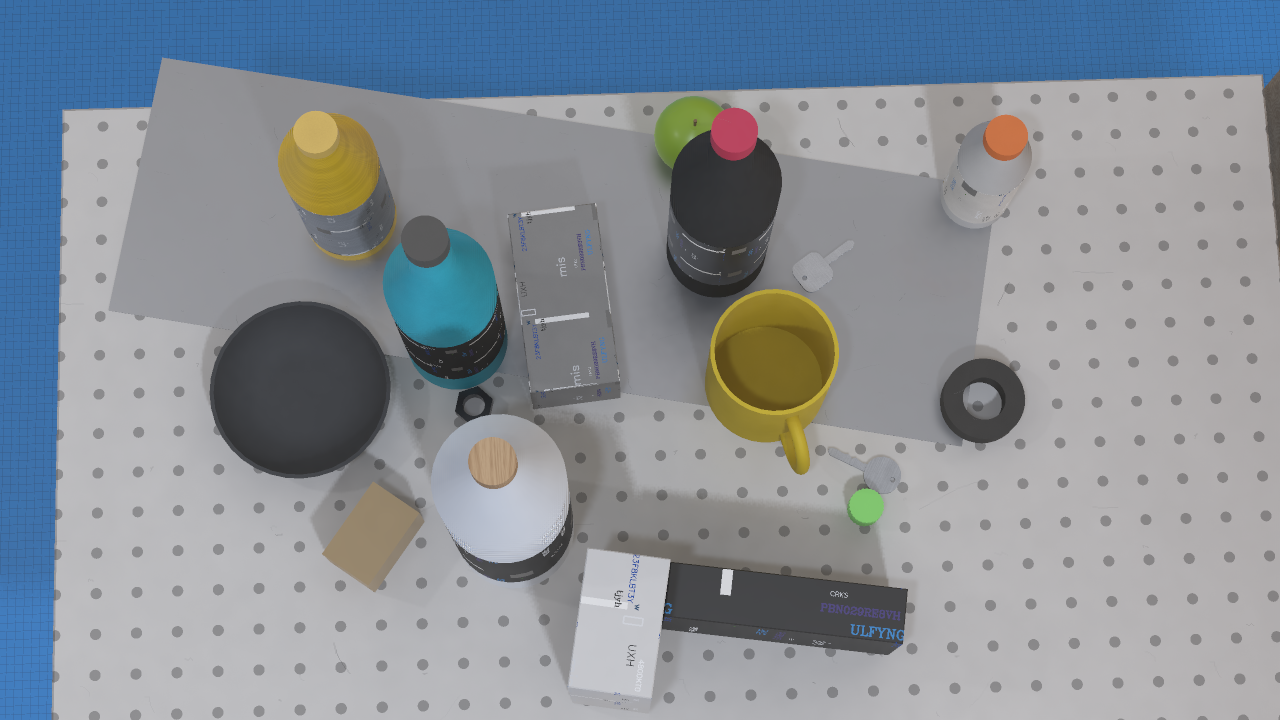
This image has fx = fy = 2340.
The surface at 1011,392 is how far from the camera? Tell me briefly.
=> It's about 5.7 ft away.
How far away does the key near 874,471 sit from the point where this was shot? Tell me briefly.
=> Its depth is about 5.7 ft.
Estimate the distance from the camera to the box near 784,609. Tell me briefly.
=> 5.4 ft, roughly.
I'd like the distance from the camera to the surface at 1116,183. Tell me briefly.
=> Maybe 5.9 ft.
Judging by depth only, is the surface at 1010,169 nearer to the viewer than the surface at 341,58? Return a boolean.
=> True
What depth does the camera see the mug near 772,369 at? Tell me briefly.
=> Close to 5.8 ft.
